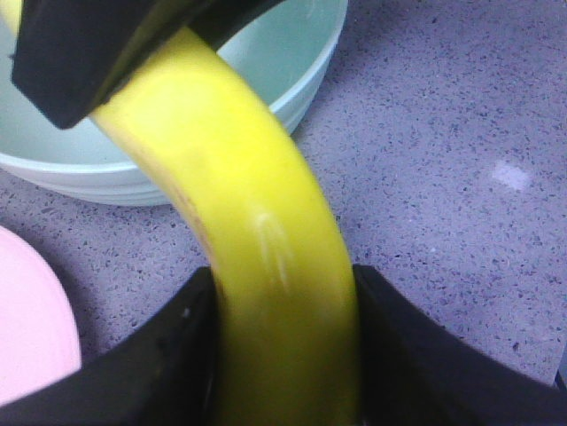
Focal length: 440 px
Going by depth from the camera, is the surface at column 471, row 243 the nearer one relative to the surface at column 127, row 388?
no
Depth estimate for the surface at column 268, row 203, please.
0.09m
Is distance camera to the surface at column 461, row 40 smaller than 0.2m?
no
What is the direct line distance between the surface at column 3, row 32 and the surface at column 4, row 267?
0.12m
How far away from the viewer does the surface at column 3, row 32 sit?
0.23m
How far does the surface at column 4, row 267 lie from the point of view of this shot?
0.22m
